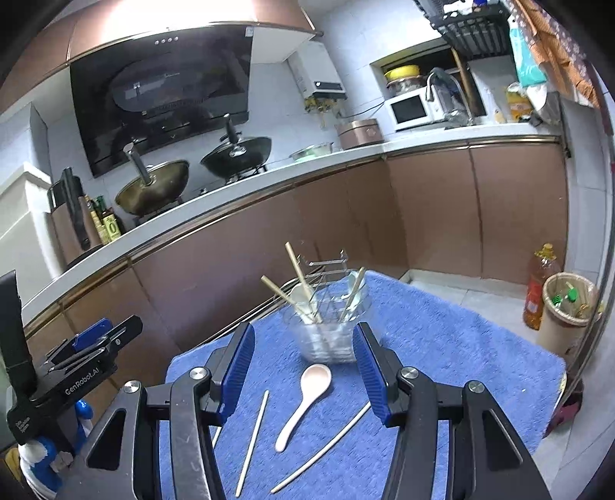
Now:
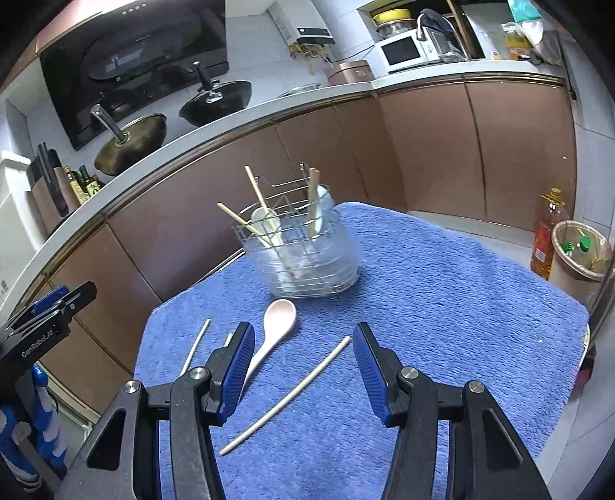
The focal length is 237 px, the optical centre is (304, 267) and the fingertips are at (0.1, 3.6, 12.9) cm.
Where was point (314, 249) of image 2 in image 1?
[347, 326]
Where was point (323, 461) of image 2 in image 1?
[363, 489]
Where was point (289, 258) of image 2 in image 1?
[326, 332]
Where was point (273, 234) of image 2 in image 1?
[316, 313]
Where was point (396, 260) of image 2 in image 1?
[410, 331]
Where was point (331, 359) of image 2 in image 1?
[362, 413]
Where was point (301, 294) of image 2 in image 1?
[333, 359]
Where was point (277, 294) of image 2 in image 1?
[309, 358]
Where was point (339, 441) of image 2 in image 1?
[375, 473]
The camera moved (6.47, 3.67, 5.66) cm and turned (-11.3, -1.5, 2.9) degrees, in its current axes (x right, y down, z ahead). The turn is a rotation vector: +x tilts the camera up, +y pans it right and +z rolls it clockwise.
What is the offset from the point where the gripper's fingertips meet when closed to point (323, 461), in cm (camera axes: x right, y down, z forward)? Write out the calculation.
Same point in image 1: (363, 489)
Lens distortion: too large to triangulate
Depth by eye ≈ 14.9 cm
Right of the camera ≈ 1.6 cm
Down from the camera ≈ 16.4 cm
Offset = (right, down, depth) − fingertips = (1.6, 16.4, 14.9) − (0.1, 3.6, 12.9) = (1.5, 12.8, 2.0) cm
Between the fingers? no
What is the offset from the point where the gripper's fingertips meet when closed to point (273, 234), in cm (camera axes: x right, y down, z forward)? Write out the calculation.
Same point in image 1: (316, 313)
Lens distortion: small
Without the rotation = (316, 313) rotated by (11.3, 1.5, -2.9) degrees = (323, 265)
Disparity in x = 323 − 273 = 50 px
Pixels from centre = 323 − 304 = 19 px
Depth = (focal length × move right − pixels from centre × move ahead) ÷ disparity = (237 × 6.47 − 19 × 5.66) ÷ 50 = (1533.39 − 107.54) ÷ 50 = 1425.85 ÷ 50 = 28.5 cm
Right of the camera = (x − centre x) × depth ÷ focal length = (273 − 304) × 28.5 ÷ 237 = -3.7 cm
Down from the camera = (y − centre y) × depth ÷ focal length = (234 − 267) × 28.5 ÷ 237 = -4.0 cm
Offset = (right, down, depth) − fingertips = (-3.7, -4.0, 28.5) − (0.1, 3.6, 12.9) = (-3.8, -7.6, 15.6) cm
Between the fingers? no
